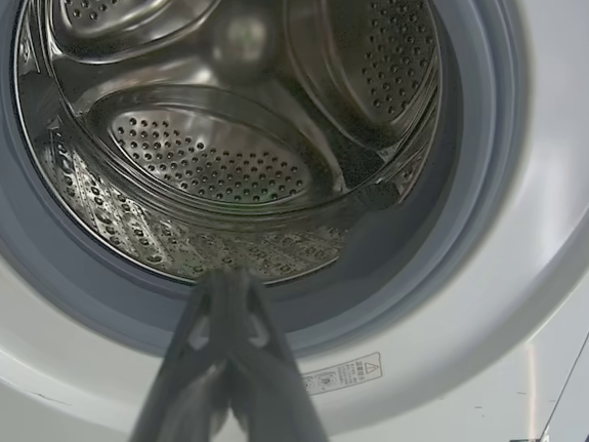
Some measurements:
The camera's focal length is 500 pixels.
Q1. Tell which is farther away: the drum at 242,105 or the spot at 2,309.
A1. The drum at 242,105.

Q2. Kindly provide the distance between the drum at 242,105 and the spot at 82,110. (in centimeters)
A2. About 21.8 centimeters, straight-line.

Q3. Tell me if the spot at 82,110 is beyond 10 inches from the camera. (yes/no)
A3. Yes.

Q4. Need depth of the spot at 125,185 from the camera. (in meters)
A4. The spot at 125,185 sits about 0.705 meters away.

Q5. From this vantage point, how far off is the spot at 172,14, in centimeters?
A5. It's about 61.4 centimeters away.

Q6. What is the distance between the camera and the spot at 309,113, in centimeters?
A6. Estimated at 69.6 centimeters.

